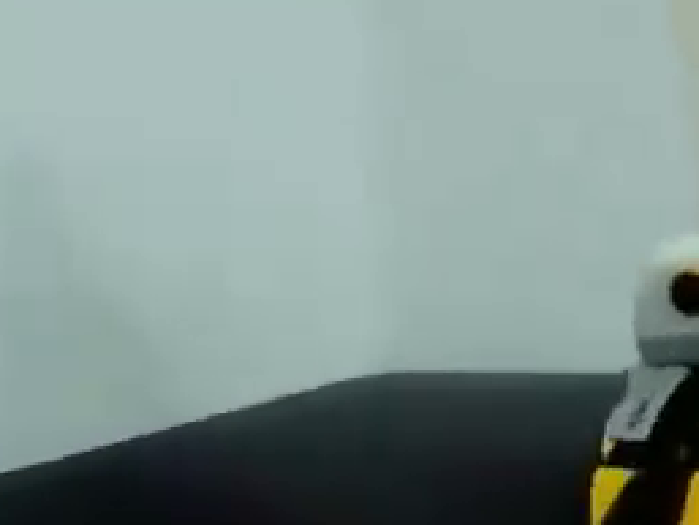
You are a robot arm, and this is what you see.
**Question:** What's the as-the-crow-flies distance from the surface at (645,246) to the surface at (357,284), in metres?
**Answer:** 0.413

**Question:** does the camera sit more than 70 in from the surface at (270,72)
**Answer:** nope

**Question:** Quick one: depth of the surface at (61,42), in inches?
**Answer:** 19.8

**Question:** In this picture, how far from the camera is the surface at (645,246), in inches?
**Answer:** 26.3

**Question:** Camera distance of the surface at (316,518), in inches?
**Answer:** 12.4

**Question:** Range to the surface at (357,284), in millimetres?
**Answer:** 853

